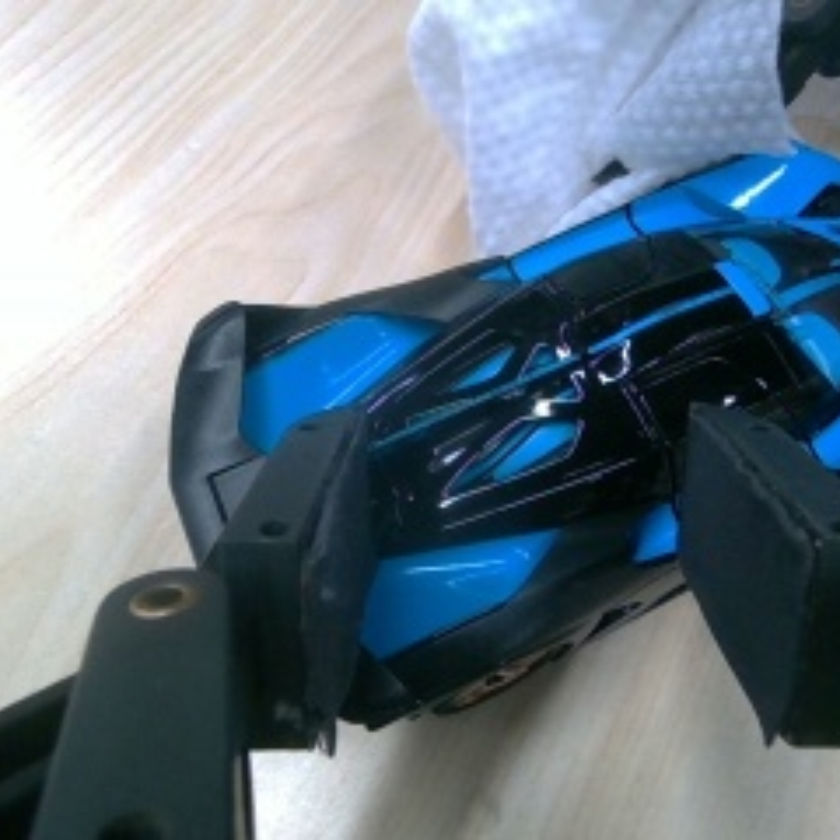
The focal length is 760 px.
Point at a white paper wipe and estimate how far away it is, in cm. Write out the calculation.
Pixel: (572, 85)
Opposite edges: (441, 129), (780, 101)
Span in pixels = sqrt((780 - 441)**2 + (129 - 101)**2) = 340 px
Actual span ~ 6.3 cm
Distance = focal length * actual span / span in pixels = 760 * 6.3 / 340 = 14.1 cm
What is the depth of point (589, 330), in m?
0.10
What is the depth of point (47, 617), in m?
0.13
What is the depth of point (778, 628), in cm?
7.3
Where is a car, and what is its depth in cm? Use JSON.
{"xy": [771, 292], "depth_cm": 10.6}
